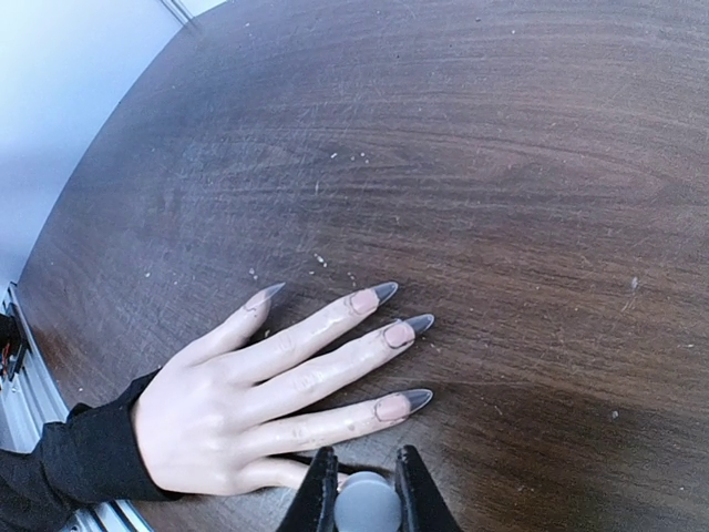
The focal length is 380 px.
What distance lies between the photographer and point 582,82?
0.180 m

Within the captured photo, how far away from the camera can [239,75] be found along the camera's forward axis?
370mm

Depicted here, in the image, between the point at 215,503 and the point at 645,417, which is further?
the point at 215,503

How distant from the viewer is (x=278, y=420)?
0.154 meters

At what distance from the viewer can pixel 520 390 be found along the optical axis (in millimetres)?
135

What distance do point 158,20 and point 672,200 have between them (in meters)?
1.009

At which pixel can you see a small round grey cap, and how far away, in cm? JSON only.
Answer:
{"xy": [368, 505], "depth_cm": 6.5}

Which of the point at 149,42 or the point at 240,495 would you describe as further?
the point at 149,42

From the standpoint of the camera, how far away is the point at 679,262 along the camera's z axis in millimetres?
122

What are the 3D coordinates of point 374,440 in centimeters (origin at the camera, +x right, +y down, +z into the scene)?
(0.7, 7.6, 15.0)

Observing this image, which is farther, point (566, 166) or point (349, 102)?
point (349, 102)

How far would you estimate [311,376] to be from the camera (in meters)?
0.151

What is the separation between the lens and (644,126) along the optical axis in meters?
0.152

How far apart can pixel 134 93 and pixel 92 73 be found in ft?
0.550

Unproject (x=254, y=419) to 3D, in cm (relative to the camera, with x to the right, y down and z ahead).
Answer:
(-4.7, 6.9, 15.2)

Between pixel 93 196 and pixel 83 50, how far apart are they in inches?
17.16

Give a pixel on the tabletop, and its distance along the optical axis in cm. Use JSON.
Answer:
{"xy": [499, 167], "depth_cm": 18.2}

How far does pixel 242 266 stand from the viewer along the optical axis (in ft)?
0.757

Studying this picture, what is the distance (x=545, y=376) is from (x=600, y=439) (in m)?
0.035
